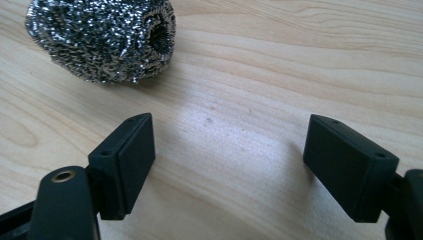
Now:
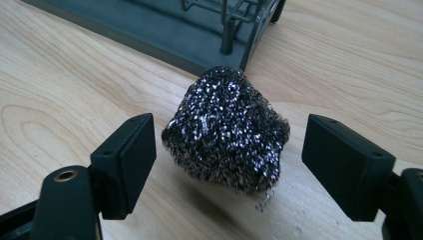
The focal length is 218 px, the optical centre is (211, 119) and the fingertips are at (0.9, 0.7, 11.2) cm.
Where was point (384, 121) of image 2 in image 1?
[301, 17]
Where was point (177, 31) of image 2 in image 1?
out of view
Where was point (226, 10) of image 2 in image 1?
out of view
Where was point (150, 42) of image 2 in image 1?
out of view
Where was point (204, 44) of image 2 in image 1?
out of view
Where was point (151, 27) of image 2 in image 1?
out of view
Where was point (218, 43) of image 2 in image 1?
out of view
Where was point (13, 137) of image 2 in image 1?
out of view
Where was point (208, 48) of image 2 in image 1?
out of view
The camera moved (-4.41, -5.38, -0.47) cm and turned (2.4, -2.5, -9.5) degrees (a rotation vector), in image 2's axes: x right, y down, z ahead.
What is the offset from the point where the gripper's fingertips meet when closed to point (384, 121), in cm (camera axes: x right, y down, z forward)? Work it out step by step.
Match in image 1: (301, 17)
Lens distortion: small
Corrected for the turn = (301, 17) rotated by (-2.4, 2.5, 9.5) degrees = (326, 43)
Disparity in y = 43 - 121 = -78 px
Pixels from centre = 43 - 119 = -76 px
Depth = (focal length * move down - pixels from centre * move ahead) / disparity = (218 * (-5.38) - (-76) * (-0.47)) / (-78) = (-1172.84 - 35.72) / (-78) = -1208.56 / (-78) = 15.5 cm
Right of the camera ≈ 12.5 cm
Down from the camera ≈ 0.1 cm
From the fingertips = (right, down, depth) - fingertips = (12.5, 0.1, 15.5) - (0.9, 0.7, 11.2) = (11.6, -0.6, 4.3) cm
If I closed now, would that point be between the fingertips? no
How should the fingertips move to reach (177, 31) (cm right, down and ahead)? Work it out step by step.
Match in image 1: out of view, so can't triangulate
Depth by eye ≈ 16.4 cm
Right of the camera = (x - centre x) * depth / focal length = (177 - 211) * 16.4 / 218 = -2.6 cm
Down from the camera = (y - centre y) * depth / focal length = (31 - 119) * 16.4 / 218 = -6.6 cm
From the fingertips = (right, down, depth) - fingertips = (-2.6, -6.6, 16.4) - (0.9, 0.7, 11.2) = (-3.5, -7.3, 5.2) cm
If I closed now, would that point be between the fingertips? no
